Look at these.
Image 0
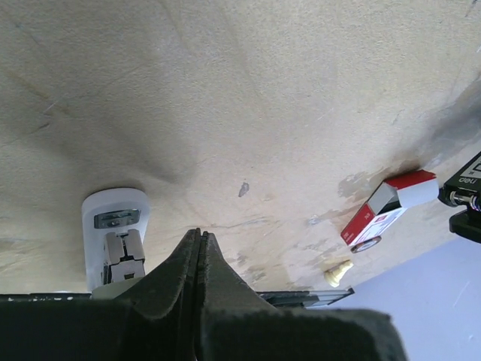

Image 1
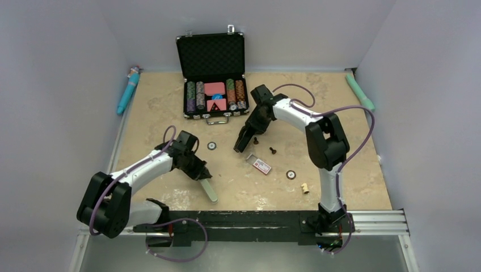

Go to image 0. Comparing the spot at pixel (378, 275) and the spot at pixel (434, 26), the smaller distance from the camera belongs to the spot at pixel (434, 26).
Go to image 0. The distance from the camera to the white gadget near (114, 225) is 14 cm.
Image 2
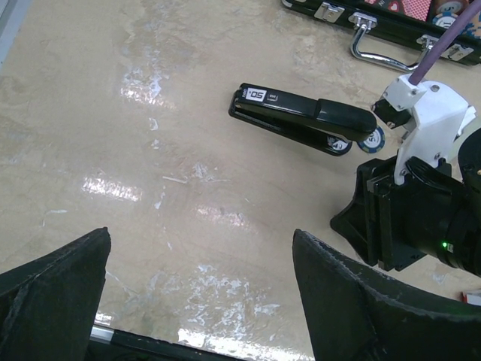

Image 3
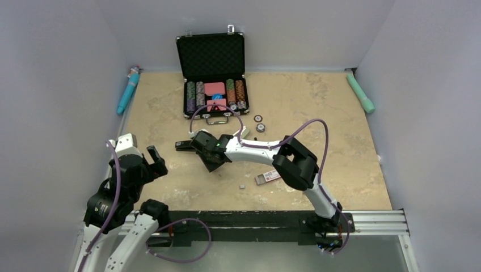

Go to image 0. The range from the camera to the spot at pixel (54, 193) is 13 cm.
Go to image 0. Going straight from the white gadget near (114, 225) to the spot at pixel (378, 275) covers 76 cm.
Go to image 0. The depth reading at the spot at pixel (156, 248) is 20 cm.
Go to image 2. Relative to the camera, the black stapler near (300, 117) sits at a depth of 33 cm.
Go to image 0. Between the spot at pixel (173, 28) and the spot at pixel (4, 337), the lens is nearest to the spot at pixel (4, 337).
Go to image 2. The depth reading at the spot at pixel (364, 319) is 8 cm.
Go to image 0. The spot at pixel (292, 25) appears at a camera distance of 10 cm.
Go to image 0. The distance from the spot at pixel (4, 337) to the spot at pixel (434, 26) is 16 cm.
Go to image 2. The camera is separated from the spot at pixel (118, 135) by 34 cm.
